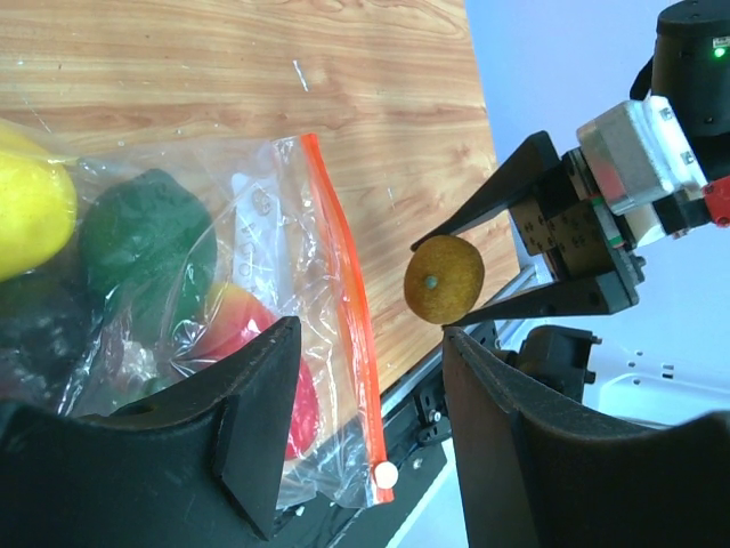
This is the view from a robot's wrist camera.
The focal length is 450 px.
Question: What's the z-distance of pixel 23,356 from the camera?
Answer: Around 0.179 meters.

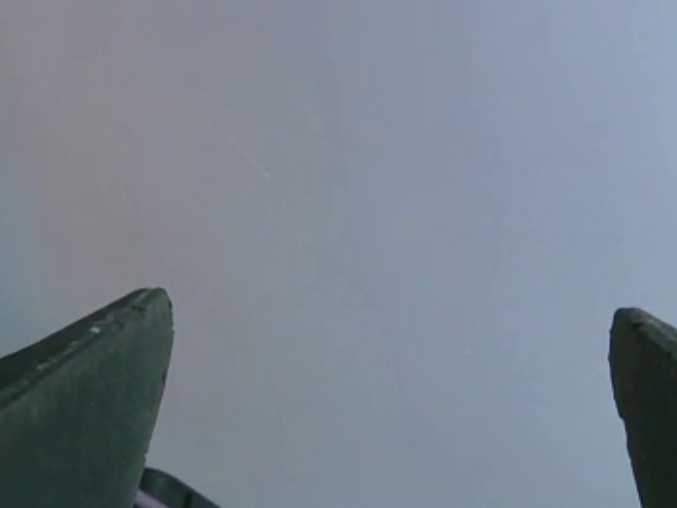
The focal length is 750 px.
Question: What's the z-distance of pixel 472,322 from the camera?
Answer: Around 0.736 meters.

